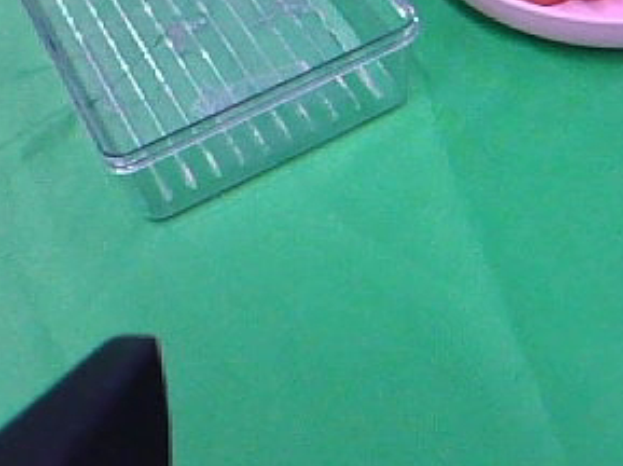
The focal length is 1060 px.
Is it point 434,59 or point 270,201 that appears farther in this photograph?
point 434,59

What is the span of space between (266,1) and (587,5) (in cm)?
15.0

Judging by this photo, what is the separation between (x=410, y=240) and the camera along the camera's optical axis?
41.7cm

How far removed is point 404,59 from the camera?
43.0 centimetres

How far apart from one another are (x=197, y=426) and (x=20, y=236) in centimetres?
11.5

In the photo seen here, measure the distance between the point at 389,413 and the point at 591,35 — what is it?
18.2 centimetres

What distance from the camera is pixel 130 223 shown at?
0.440 meters

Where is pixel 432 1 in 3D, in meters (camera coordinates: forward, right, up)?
(0.486, 0.056, 0.108)

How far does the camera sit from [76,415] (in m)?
0.101

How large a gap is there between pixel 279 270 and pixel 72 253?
8.3cm

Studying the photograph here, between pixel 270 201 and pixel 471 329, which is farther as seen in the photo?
pixel 270 201

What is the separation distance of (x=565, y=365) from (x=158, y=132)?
198 millimetres

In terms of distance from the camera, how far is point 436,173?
43.3 cm

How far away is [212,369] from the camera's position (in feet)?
1.309

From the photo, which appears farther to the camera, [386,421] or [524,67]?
[524,67]

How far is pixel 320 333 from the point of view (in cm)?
40.1

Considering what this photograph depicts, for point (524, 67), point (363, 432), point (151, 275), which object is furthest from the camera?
point (524, 67)

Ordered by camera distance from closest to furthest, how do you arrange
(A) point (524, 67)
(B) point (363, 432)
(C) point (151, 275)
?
(B) point (363, 432) → (C) point (151, 275) → (A) point (524, 67)

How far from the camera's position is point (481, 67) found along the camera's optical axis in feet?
1.511

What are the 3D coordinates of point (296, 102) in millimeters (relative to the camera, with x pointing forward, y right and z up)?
(423, -6, 52)

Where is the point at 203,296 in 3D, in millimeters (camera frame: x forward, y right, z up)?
(416, -40, -24)

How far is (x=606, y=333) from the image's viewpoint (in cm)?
38.5

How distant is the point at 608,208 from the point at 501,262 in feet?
0.163
